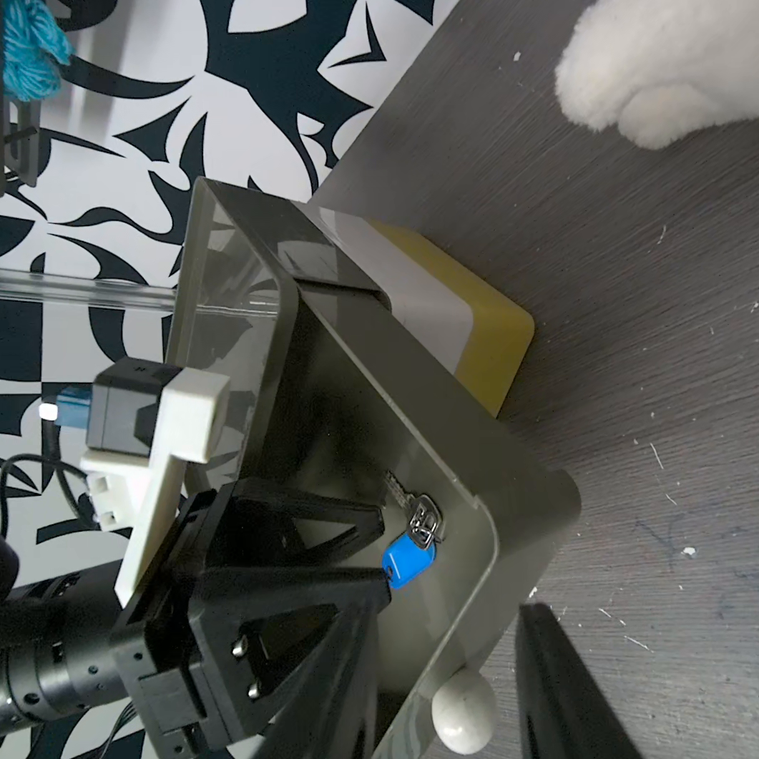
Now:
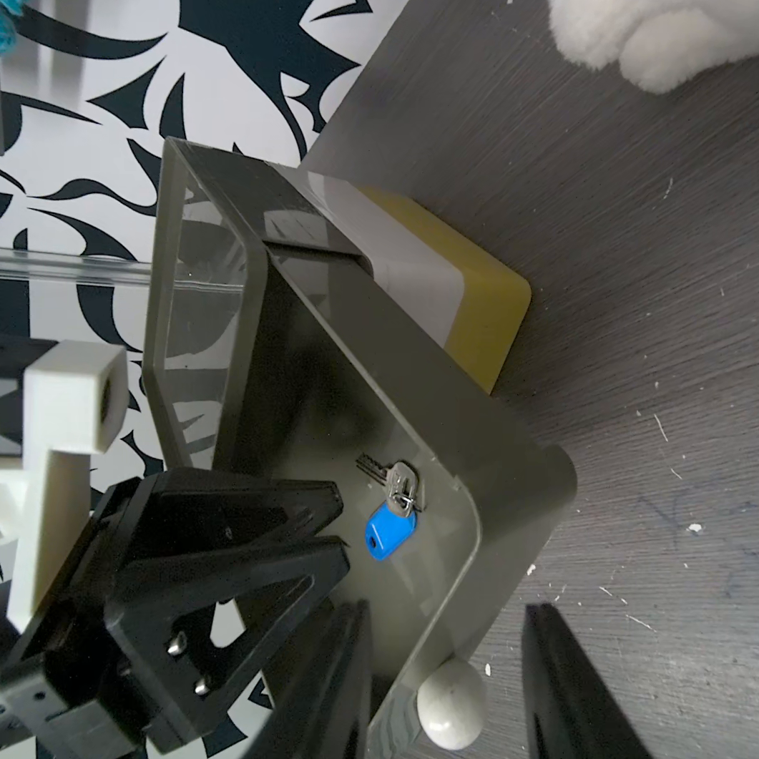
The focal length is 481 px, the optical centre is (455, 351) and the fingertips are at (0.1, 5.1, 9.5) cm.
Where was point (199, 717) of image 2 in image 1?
[247, 719]
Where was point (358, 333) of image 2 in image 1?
[379, 362]
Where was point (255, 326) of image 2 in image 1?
[284, 354]
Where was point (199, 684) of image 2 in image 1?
[252, 688]
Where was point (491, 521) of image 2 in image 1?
[507, 537]
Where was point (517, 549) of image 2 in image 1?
[524, 567]
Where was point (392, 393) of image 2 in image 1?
[413, 417]
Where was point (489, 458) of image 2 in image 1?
[504, 480]
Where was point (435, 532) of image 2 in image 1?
[447, 551]
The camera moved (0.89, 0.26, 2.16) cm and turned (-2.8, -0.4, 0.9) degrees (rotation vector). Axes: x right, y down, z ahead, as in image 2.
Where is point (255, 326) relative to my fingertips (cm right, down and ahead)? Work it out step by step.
In image 1: (284, 354)
Lens distortion: small
Corrected for the turn = (284, 354) rotated by (2.8, 0.4, -0.9) degrees = (288, 333)
Shift in x = 288 − 255 = 33 px
Pixels from centre = 288 − 455 = -167 px
Depth = (focal length × move right − pixels from centre × move ahead) / shift = (481 × 0.89 − (-167) × 2.16) / 33 = (428.09 − (-360.72)) / 33 = 788.81 / 33 = 23.9 cm
Right of the camera = (x − centre x) × depth / focal length = (255 − 455) × 23.9 / 481 = -9.9 cm
Down from the camera = (y − centre y) × depth / focal length = (326 − 351) × 23.9 / 481 = -1.2 cm
Offset = (right, down, depth) − fingertips = (-9.9, -1.2, 23.9) − (0.1, 5.1, 9.5) = (-10.0, -6.3, 14.4) cm
Would closing now pinch that exact spot? no
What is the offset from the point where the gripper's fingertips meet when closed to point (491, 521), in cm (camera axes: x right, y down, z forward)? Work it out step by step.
In image 1: (507, 537)
Lens distortion: small
Corrected for the turn = (507, 537) rotated by (2.8, 0.4, -0.9) degrees = (512, 510)
Shift in x = 512 − 491 = 21 px
Pixels from centre = 512 − 455 = 57 px
Depth = (focal length × move right − pixels from centre × move ahead) / shift = (481 × 0.89 − 57 × 2.16) / 21 = (428.09 − 123.12) / 21 = 304.97 / 21 = 14.5 cm
Right of the camera ≈ 1.1 cm
Down from the camera ≈ 4.8 cm
Offset = (right, down, depth) − fingertips = (1.1, 4.8, 14.5) − (0.1, 5.1, 9.5) = (1.0, -0.3, 5.0) cm
Would closing now pinch that exact spot? no
